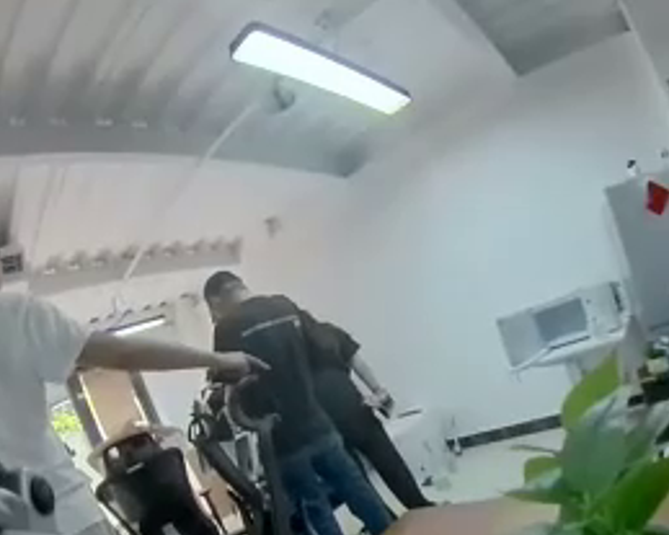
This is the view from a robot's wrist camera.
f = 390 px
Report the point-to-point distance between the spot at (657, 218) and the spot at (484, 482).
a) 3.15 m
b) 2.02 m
b) 2.02 m
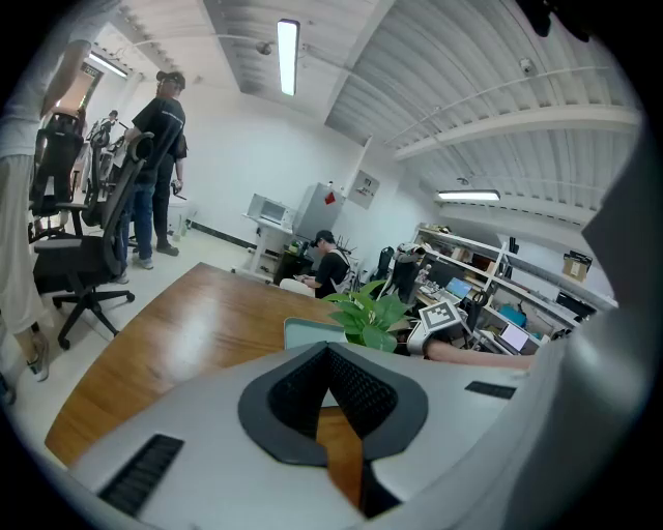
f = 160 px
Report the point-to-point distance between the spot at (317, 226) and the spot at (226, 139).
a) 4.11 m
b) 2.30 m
b) 2.30 m
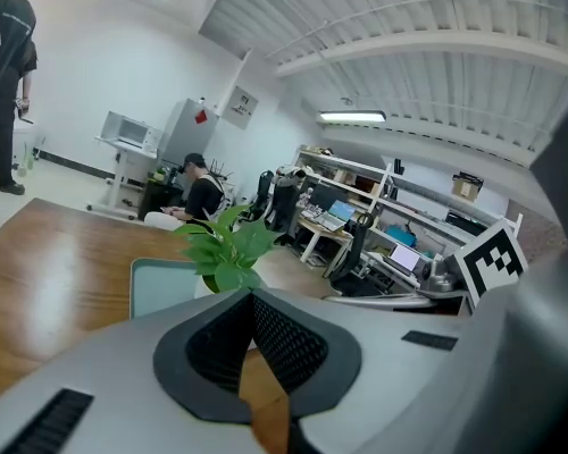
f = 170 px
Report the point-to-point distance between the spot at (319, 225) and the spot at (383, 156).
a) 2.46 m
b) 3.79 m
a) 2.46 m
